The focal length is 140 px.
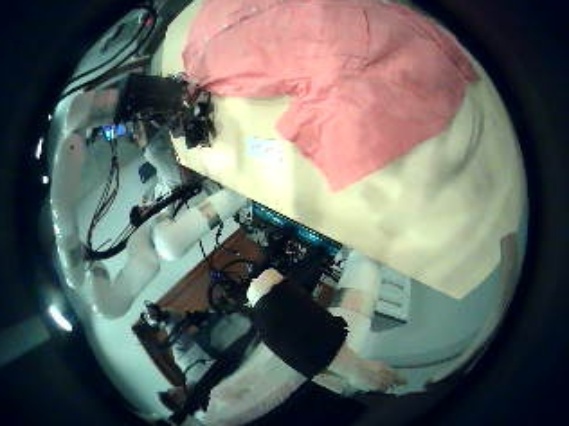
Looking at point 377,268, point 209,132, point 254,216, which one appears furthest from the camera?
point 254,216

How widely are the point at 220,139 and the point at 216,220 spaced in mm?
235

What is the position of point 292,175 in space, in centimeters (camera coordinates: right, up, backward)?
(1.6, 7.3, -25.8)

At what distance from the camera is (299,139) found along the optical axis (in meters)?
0.183

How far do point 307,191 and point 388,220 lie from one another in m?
0.156

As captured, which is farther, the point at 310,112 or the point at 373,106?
the point at 310,112

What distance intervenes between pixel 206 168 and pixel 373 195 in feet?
1.662

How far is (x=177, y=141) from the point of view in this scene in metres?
0.458

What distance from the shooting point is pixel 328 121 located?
6.00 inches

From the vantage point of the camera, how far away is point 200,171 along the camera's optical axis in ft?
1.556

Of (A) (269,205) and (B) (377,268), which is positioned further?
(A) (269,205)

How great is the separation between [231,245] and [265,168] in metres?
1.629

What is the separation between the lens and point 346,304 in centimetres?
20.6

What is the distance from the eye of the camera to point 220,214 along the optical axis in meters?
0.393

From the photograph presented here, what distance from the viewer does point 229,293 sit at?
25.9cm

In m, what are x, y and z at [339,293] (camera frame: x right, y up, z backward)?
(0.111, -0.163, -0.238)

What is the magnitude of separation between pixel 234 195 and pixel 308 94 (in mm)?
363

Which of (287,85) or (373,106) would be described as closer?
(373,106)

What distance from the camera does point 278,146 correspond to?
0.237m

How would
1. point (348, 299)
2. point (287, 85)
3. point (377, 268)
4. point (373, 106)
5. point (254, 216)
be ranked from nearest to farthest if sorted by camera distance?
point (373, 106) < point (287, 85) < point (348, 299) < point (377, 268) < point (254, 216)

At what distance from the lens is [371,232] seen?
0.228 metres

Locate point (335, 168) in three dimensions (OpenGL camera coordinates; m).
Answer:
(0.074, 0.064, -0.182)

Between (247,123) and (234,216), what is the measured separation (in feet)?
1.246
